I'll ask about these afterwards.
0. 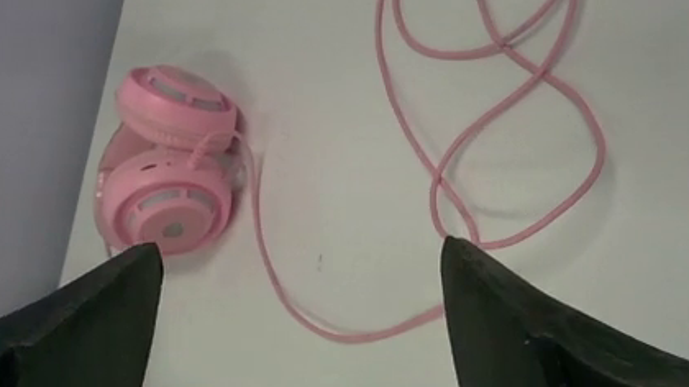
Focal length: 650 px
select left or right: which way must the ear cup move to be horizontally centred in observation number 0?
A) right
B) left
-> A
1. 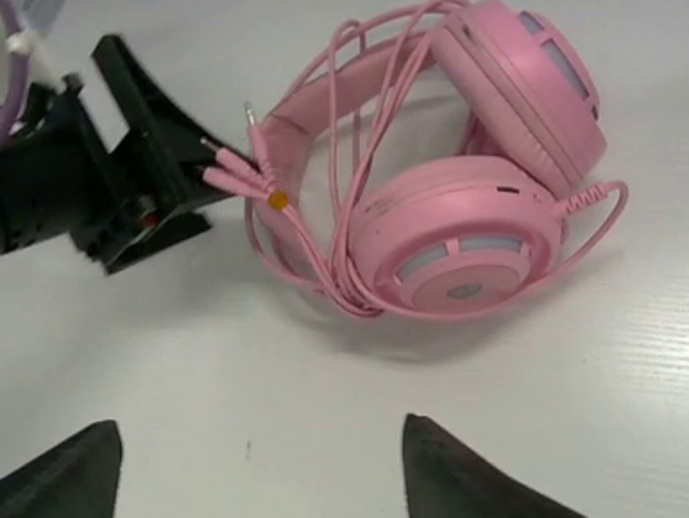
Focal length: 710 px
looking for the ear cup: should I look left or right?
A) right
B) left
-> A
